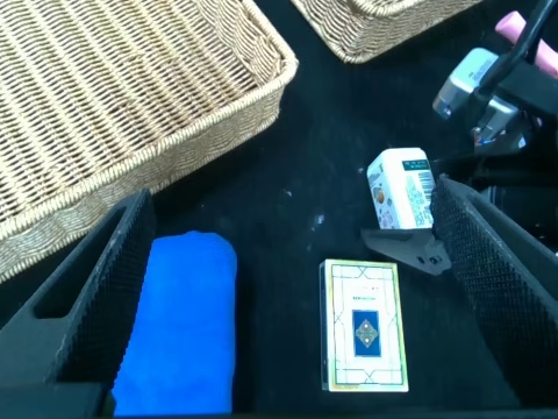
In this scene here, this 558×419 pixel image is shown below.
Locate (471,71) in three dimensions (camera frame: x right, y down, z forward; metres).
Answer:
(0.107, -0.076, 0.212)

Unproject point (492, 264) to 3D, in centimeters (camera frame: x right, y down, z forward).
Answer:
(5.1, 1.3, 9.3)

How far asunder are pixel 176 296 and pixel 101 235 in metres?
0.147

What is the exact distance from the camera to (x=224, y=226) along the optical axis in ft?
1.008

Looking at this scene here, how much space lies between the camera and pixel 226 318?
0.792ft

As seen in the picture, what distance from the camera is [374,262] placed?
0.305 metres

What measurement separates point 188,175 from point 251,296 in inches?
4.49

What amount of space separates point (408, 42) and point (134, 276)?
1.396ft

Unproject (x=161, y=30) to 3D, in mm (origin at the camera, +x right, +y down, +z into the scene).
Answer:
(-115, -173, 357)

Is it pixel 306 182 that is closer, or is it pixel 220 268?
pixel 220 268

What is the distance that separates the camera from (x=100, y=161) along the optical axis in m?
0.301

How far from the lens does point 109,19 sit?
1.149ft

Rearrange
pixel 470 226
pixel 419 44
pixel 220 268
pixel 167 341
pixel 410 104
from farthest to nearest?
1. pixel 419 44
2. pixel 410 104
3. pixel 220 268
4. pixel 167 341
5. pixel 470 226

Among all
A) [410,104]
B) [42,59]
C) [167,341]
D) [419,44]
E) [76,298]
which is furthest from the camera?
[419,44]

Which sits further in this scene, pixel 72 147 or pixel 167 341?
pixel 72 147

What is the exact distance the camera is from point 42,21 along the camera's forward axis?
0.335 meters

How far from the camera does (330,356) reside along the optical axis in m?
0.272

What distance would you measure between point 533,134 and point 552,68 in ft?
0.754

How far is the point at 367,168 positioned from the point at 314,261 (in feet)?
0.349

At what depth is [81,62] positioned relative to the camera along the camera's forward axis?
0.329 m

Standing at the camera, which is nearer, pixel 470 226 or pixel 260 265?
pixel 470 226

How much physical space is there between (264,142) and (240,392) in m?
0.206

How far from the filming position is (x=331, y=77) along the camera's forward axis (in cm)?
38.5
